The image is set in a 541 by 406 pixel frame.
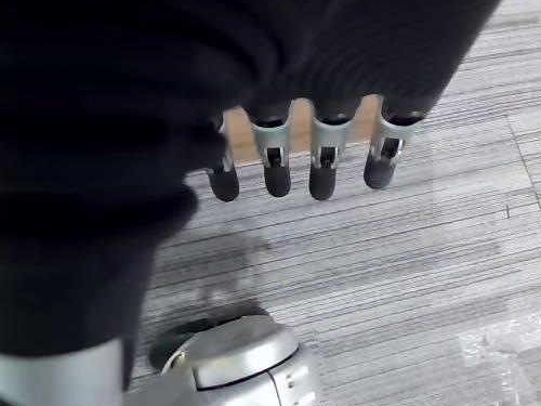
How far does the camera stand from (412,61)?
0.087 meters

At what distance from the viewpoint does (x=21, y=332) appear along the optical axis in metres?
0.066

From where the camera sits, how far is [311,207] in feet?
1.954

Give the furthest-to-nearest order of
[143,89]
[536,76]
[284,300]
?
[536,76]
[284,300]
[143,89]

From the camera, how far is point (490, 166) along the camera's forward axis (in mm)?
629

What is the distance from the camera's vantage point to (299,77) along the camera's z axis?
0.290ft

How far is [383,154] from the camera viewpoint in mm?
148

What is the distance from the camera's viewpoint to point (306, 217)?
1.940 ft

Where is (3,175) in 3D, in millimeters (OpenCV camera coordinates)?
(-41, -4, 55)

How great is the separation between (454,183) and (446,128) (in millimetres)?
106

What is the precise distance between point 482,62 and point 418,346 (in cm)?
55.0

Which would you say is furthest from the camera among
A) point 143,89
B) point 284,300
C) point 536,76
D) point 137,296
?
point 536,76

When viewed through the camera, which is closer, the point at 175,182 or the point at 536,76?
the point at 175,182

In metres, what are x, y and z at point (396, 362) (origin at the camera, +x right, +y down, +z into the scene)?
(0.207, 0.261, 0.544)

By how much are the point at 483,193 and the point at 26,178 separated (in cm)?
70.1

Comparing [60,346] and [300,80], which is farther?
[300,80]

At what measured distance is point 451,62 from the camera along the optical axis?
3.54 inches

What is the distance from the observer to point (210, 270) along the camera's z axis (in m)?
0.564

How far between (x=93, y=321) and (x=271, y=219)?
0.519 metres

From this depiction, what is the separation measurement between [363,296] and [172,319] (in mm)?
315

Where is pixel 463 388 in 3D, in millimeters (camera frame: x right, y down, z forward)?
(316, 303, 538)
